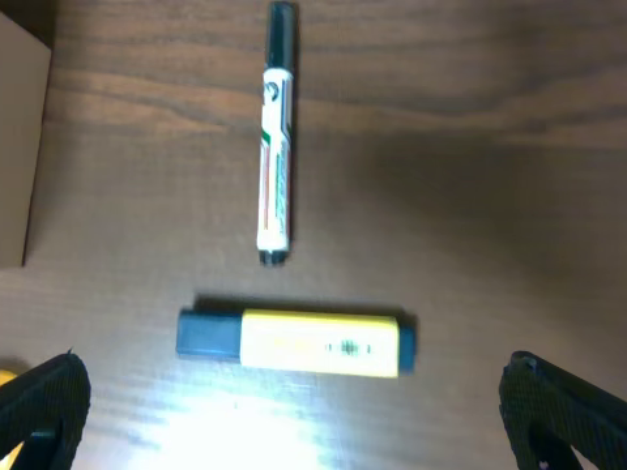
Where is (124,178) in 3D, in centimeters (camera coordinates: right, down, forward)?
(-10.7, -3.2, 23.4)

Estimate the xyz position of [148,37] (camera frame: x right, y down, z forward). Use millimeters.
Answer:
(-96, -115, 240)

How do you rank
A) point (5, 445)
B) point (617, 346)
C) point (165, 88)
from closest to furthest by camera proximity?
point (5, 445) < point (617, 346) < point (165, 88)

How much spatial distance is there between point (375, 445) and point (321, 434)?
0.03m

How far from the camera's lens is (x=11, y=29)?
215 mm

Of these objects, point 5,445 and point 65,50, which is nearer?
point 5,445

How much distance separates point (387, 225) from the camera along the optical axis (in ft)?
0.72

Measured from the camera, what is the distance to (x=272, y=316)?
20.7 centimetres

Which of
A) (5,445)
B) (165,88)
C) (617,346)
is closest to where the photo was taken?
(5,445)

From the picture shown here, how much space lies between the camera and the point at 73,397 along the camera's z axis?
0.289 ft

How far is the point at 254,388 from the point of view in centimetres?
21.8

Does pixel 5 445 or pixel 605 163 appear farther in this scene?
pixel 605 163

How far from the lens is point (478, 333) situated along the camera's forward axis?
0.691 feet

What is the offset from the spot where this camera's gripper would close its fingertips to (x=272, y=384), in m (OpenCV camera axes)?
(-0.016, 0.043, 0.123)

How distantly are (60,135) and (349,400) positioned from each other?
22.0cm

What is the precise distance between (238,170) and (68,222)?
104 mm

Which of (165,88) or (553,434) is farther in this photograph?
(165,88)

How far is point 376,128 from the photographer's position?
22.3 centimetres

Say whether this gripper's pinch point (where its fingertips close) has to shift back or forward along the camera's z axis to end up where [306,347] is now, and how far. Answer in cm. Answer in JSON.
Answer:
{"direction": "forward", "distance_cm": 10.8}

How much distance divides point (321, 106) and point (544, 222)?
0.413ft

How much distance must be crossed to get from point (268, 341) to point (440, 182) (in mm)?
117

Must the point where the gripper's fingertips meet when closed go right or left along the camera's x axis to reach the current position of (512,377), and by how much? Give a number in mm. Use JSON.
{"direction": "right", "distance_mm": 48}

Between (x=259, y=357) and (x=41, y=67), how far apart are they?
0.21 metres

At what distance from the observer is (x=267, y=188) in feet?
0.69

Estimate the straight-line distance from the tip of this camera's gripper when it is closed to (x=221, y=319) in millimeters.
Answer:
120

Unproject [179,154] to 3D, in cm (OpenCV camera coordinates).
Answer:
(-7.5, -4.5, 23.2)

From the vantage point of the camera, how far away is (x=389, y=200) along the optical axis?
22.0 centimetres
